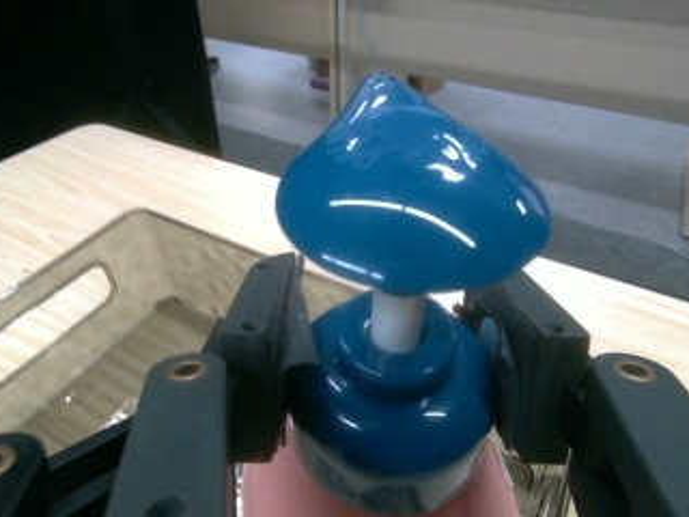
[request] nearer the camera? the pump bottle at (399, 324) or pixel (11, 138)
[reply] The pump bottle at (399, 324) is nearer the lens.
[request] Check which of pixel (657, 263) and pixel (261, 65) is farther from the camera.
[reply] The more distant is pixel (261, 65).
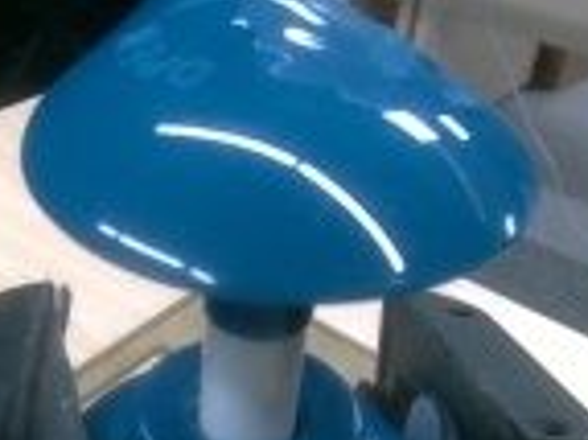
[request] nearer the camera? pixel (516, 425) or pixel (548, 273)
[reply] Pixel (516, 425) is nearer the lens.
[request] Check which of pixel (372, 335) and pixel (240, 277) is farther from the camera.
[reply] The more distant is pixel (372, 335).
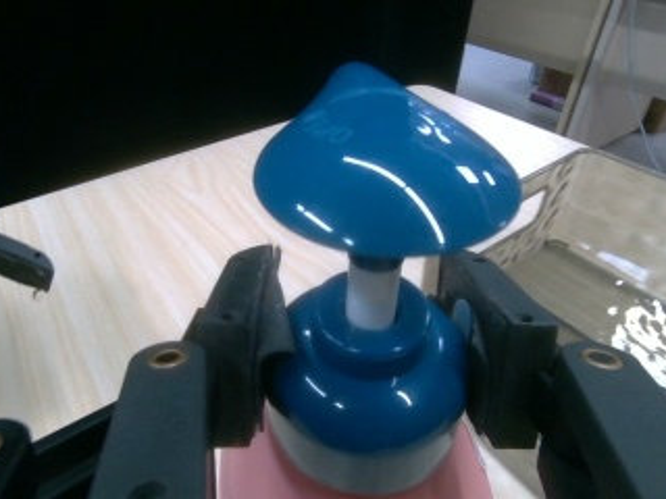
[request] nearer the camera? pixel (48, 235) or pixel (492, 67)
[reply] Pixel (48, 235) is nearer the lens.
[request] Check which of pixel (621, 385) and pixel (55, 71) is farther from the camera.
[reply] The more distant is pixel (55, 71).
